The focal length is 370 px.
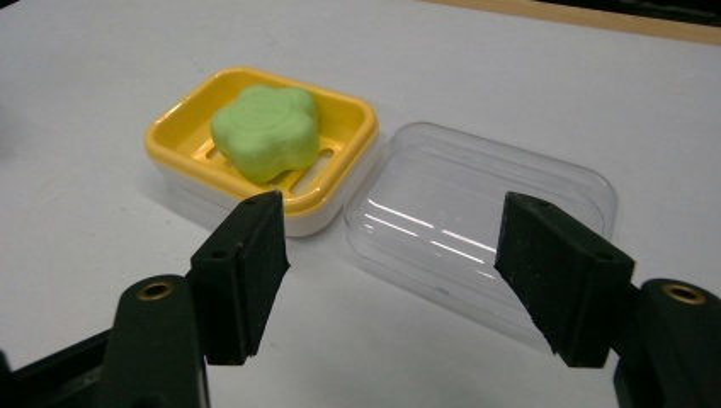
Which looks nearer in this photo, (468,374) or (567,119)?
(468,374)

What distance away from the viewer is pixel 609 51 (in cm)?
29.9

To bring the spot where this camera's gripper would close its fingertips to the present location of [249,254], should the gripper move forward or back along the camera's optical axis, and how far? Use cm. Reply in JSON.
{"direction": "back", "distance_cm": 3.9}

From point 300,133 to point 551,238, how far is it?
6.17 inches

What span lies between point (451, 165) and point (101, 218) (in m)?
0.23

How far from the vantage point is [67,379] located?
61 millimetres

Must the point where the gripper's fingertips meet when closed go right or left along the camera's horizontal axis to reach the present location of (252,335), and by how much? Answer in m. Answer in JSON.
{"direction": "left", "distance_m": 0.030}

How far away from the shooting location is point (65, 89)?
32.2 centimetres

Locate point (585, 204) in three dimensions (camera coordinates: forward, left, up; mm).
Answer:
(214, -131, -1)

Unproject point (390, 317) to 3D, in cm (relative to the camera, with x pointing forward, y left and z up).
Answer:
(18.4, -1.5, -5.7)

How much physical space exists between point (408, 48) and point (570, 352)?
29.7 centimetres

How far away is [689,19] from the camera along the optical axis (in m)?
0.32

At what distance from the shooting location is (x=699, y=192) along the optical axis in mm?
214

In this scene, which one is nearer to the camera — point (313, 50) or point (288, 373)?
point (288, 373)

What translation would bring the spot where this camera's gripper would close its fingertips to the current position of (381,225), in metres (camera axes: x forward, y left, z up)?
(0.103, -0.004, -0.006)

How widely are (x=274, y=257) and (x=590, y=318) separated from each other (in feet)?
0.23

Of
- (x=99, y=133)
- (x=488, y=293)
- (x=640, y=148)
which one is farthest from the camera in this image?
(x=99, y=133)

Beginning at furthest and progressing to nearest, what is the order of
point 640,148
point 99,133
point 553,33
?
1. point 553,33
2. point 99,133
3. point 640,148

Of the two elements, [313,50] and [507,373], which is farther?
[313,50]

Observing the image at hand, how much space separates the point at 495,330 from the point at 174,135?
0.726ft

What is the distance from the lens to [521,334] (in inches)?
6.86

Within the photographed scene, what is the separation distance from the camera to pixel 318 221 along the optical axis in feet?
0.66

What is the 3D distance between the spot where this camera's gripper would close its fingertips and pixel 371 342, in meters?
0.09

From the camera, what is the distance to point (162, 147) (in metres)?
0.22

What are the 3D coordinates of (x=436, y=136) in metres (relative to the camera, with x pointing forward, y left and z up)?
(0.254, -0.052, 0.046)

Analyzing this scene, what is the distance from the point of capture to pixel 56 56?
35.4cm

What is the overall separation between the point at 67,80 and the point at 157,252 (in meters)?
0.23
